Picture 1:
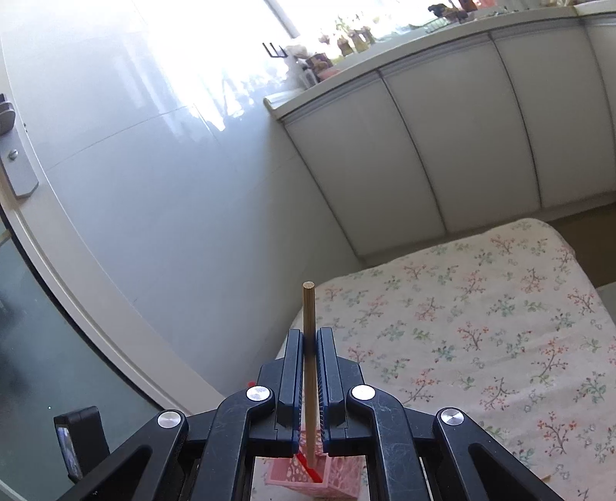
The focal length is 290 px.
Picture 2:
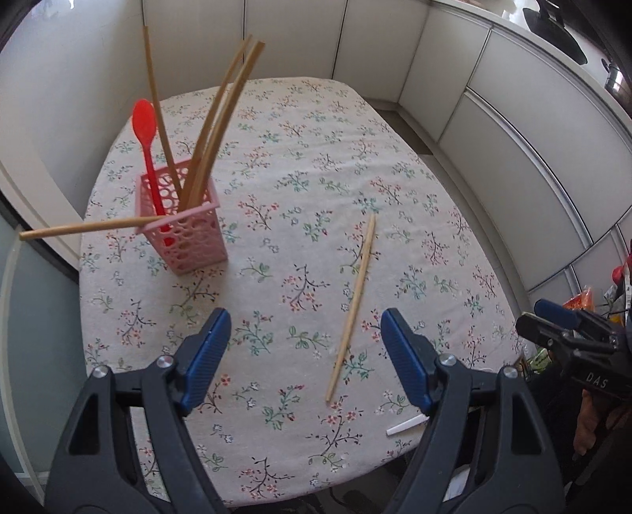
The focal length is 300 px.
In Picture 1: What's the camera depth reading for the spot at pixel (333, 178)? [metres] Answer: 1.019
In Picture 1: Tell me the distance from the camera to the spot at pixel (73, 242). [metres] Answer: 0.274
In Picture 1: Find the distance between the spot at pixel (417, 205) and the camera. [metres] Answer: 0.964
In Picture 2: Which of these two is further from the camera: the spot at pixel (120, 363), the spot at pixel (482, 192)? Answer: spot at pixel (482, 192)
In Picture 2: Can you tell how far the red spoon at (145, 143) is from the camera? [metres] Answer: 0.169
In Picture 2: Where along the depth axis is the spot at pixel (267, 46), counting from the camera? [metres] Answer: 0.712
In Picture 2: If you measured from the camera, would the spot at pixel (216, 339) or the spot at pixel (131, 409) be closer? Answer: spot at pixel (216, 339)
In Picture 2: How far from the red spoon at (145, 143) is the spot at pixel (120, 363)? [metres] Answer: 0.227
